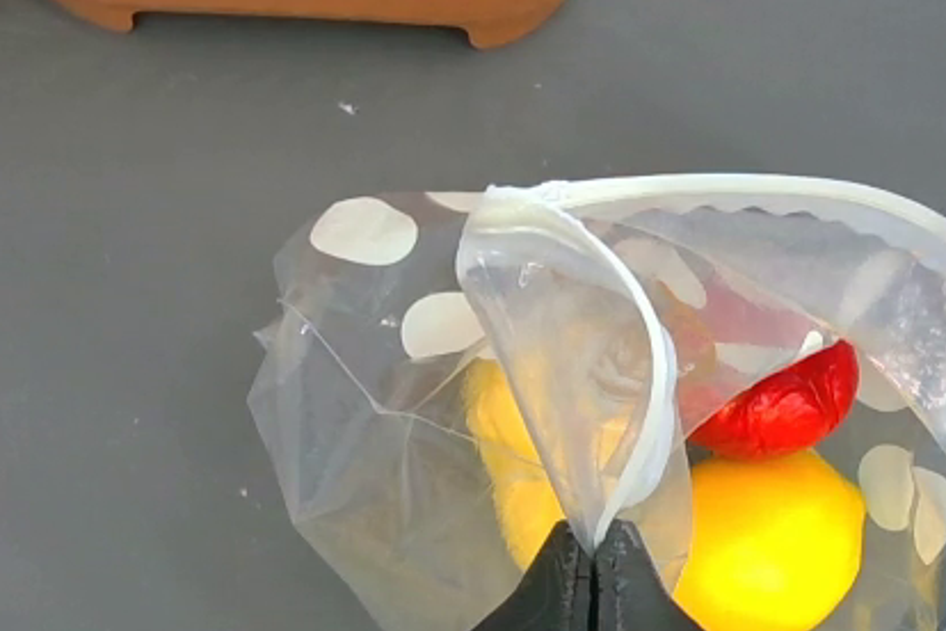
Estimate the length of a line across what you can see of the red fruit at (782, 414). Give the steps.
Physical size ≈ 5.0 cm
Opposite edges: (714, 451), (857, 375)
Size in the image = √((857 − 714)² + (451 − 375)²) = 162 px
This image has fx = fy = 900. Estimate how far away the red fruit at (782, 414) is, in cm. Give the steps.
Depth = focal length × physical size ÷ size in the image = 900 × 5.0 ÷ 162 = 27.8 cm
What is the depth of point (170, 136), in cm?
33.7
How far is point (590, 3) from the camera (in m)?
0.383
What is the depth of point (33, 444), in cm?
30.6
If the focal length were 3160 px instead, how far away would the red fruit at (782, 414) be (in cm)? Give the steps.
Depth = focal length × physical size ÷ size in the image = 3160 × 5.0 ÷ 162 = 97.5 cm
